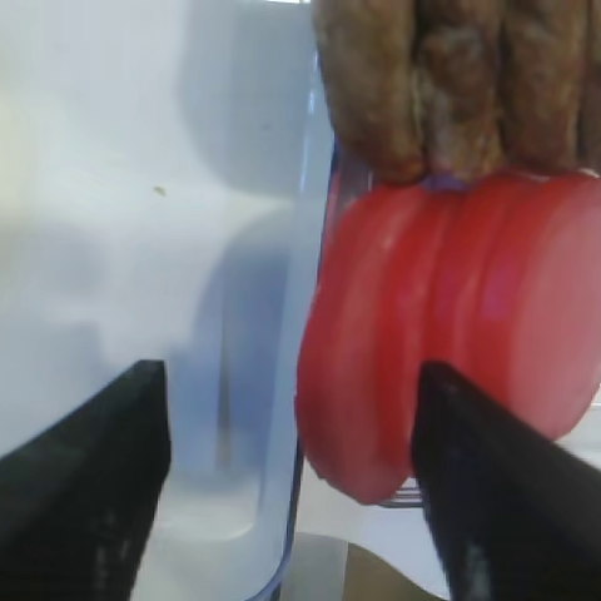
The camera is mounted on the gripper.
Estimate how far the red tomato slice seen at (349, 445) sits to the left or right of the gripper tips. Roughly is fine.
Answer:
13 millimetres right
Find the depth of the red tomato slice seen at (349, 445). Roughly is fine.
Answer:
137 millimetres
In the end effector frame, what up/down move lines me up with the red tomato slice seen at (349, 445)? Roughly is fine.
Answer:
16 millimetres down
